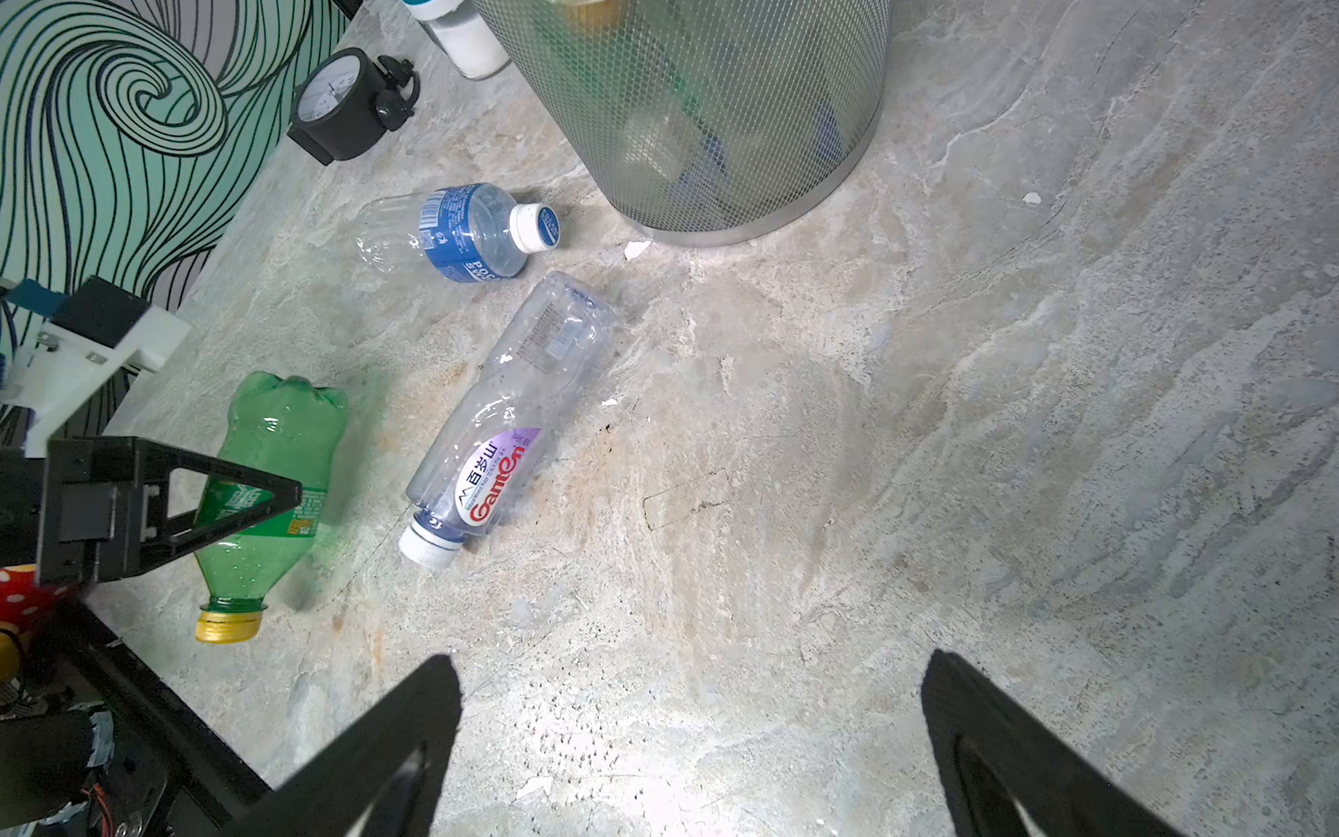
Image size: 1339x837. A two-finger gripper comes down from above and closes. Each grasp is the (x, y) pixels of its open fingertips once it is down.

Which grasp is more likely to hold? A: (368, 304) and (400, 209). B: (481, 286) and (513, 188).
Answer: B

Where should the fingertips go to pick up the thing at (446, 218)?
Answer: [[464, 289], [515, 188]]

